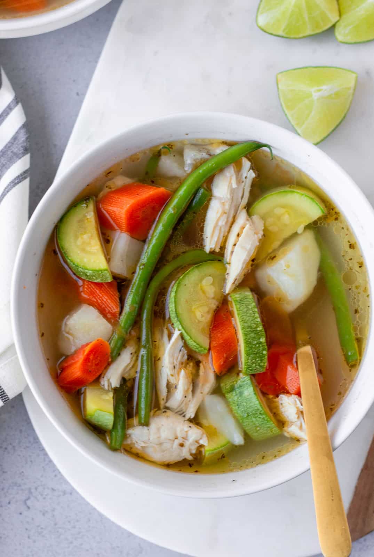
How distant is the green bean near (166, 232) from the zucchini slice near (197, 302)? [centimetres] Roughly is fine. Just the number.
4
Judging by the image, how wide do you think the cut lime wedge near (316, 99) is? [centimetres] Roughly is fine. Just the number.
4
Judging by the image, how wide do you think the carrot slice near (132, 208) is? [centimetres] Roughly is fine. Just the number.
3
